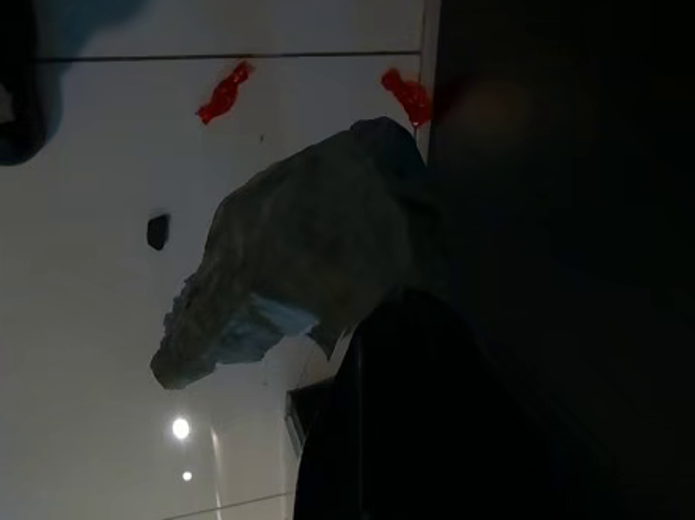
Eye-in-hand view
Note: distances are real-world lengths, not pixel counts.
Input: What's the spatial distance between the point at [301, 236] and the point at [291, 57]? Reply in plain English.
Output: The segment joining the point at [301, 236] and the point at [291, 57] has a length of 49.0 cm.
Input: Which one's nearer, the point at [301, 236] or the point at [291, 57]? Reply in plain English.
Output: Comparing the point at [301, 236] with the point at [291, 57], the nearer to the camera is the point at [301, 236].
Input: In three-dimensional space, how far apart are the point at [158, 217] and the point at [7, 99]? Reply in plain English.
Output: The 3D distance between the point at [158, 217] and the point at [7, 99] comes to 16.7 cm.
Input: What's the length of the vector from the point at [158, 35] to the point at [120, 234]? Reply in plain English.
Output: Going straight from the point at [158, 35] to the point at [120, 234] covers 19.4 cm.
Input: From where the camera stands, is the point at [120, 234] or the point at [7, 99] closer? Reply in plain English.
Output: Depth-wise, of the point at [120, 234] and the point at [7, 99], the nearer is the point at [7, 99].
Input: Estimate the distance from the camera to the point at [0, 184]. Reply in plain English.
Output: The camera is separated from the point at [0, 184] by 56.9 cm.
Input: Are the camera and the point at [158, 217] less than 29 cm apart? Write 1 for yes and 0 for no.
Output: 0
